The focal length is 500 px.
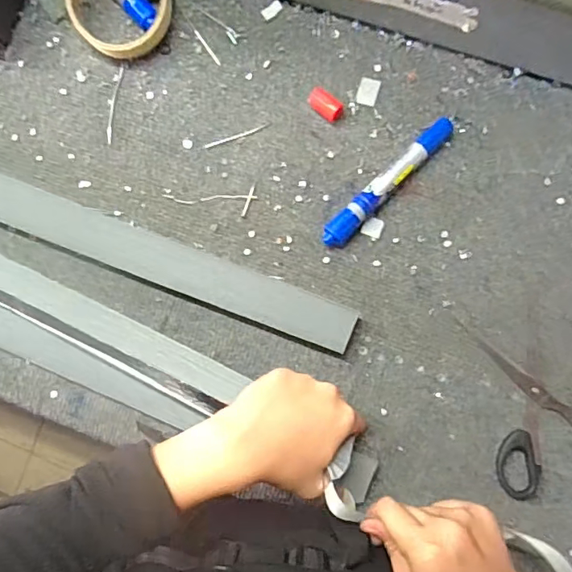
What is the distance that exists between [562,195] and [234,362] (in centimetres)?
30.1

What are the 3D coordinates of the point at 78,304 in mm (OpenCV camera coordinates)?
(-172, 16, 399)

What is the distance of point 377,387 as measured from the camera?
426 mm

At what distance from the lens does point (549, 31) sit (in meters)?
0.430

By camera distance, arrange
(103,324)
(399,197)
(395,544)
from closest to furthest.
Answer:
(395,544) → (103,324) → (399,197)

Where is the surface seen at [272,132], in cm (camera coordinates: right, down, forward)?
(-1.4, -13.0, 45.0)

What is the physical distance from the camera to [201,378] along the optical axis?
38.2cm

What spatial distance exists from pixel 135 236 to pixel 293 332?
16.4cm

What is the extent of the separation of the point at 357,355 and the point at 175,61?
30.2 cm

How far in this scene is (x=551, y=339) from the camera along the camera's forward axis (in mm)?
427

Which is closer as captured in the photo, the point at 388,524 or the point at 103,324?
the point at 388,524

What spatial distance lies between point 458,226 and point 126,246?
28.4 cm

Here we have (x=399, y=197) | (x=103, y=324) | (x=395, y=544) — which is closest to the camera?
(x=395, y=544)

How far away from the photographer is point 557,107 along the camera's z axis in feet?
1.450

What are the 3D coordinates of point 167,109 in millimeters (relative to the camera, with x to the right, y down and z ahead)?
(-106, -154, 453)

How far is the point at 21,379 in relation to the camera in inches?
16.85

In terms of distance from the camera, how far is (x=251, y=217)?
1.455ft

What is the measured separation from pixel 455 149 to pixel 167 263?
260 mm

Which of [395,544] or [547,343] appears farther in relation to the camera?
[547,343]

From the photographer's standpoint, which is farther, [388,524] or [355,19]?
[355,19]

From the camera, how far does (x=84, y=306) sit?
15.70 inches

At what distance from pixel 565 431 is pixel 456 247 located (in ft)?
0.567

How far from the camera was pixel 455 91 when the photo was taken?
0.446 m
